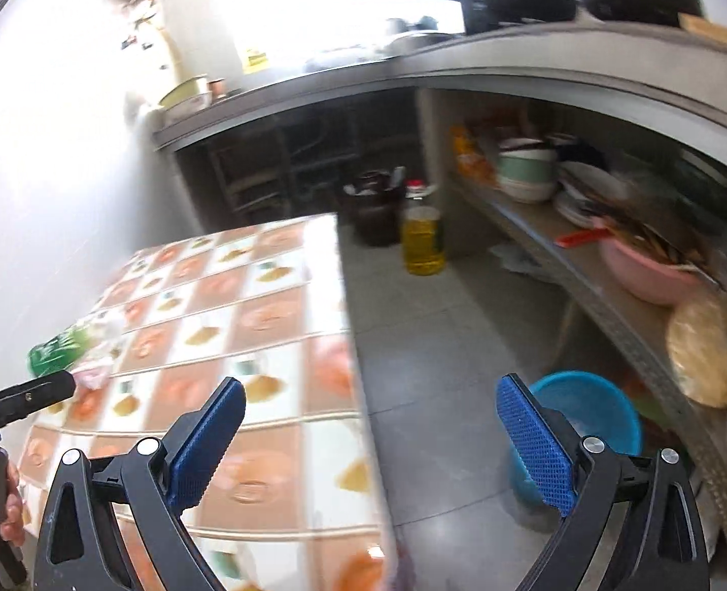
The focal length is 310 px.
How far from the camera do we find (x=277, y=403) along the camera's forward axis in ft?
0.84

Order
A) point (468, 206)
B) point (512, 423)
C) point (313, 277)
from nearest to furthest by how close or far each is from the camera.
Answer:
point (512, 423), point (313, 277), point (468, 206)

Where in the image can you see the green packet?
[57,352]

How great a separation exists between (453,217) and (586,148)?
55.2cm

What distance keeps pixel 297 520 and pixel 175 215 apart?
4.063 feet

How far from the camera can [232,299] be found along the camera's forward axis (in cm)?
40.1

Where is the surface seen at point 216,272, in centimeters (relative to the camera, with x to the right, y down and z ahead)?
(-24.3, -3.7, 47.2)

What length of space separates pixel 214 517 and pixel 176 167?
1269mm

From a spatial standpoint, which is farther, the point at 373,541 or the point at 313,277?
the point at 313,277

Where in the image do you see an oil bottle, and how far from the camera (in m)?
(422, 241), 1.089 m

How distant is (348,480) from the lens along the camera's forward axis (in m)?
0.19

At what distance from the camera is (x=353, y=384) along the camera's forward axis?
0.859ft

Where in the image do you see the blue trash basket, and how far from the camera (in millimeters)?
[592, 413], 463 millimeters

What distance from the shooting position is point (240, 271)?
458 millimetres

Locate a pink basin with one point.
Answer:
[648, 271]

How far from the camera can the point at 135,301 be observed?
0.47 m

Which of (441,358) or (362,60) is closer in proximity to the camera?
(441,358)

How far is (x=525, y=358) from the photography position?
0.77 metres

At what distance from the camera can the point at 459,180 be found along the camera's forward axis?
0.90m

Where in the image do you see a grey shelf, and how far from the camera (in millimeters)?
[542,236], 574 millimeters

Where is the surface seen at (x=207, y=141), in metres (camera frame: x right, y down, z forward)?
(-0.815, -0.797, 1.323)

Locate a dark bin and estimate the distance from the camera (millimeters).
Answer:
(374,210), 1250 millimeters

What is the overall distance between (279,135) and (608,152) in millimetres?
1347
